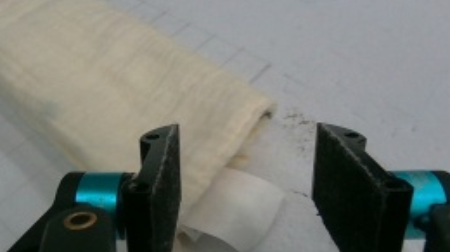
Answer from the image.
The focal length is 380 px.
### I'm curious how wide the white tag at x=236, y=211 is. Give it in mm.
28 millimetres

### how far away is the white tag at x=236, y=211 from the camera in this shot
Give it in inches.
5.8 inches

